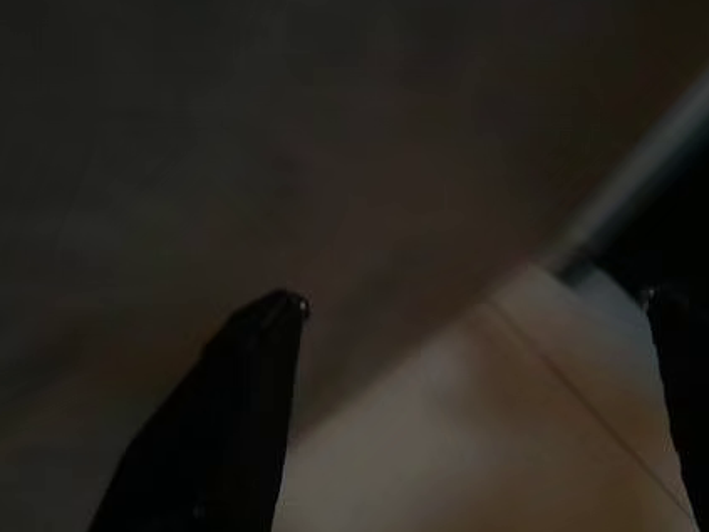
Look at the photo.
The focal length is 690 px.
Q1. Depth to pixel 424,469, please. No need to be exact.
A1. Pixel 424,469 sits about 33 in away.

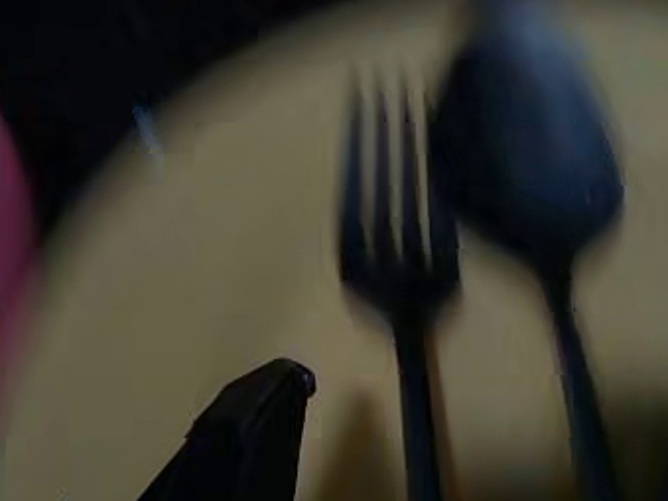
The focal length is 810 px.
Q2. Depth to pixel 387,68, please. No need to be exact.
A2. Pixel 387,68 sits about 7 in away.

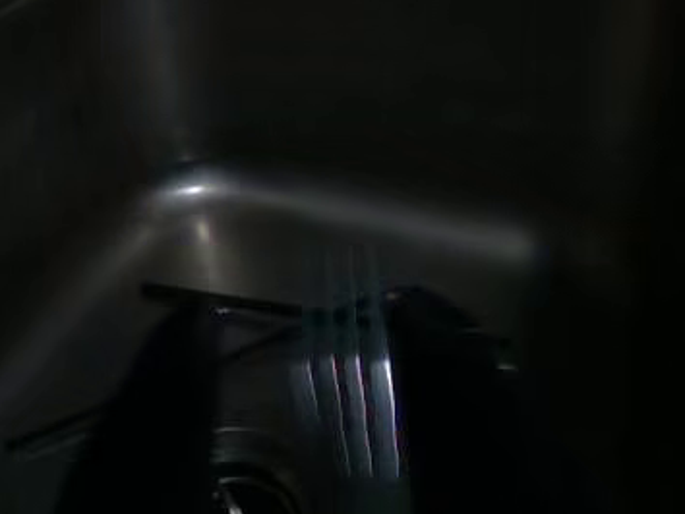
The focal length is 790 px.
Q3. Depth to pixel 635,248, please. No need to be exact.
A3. Pixel 635,248 sits about 18 in away.

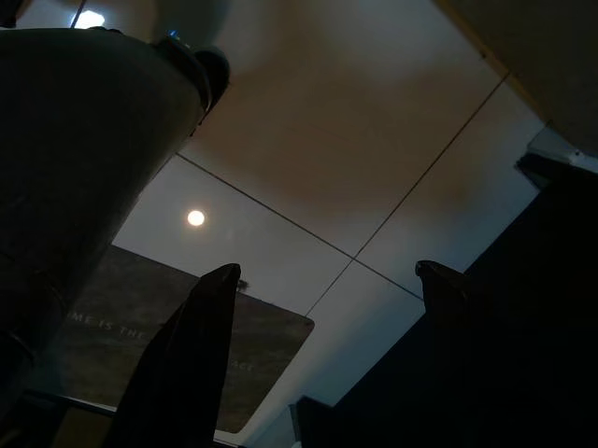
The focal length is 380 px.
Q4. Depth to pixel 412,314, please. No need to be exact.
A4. Pixel 412,314 sits about 31 in away.

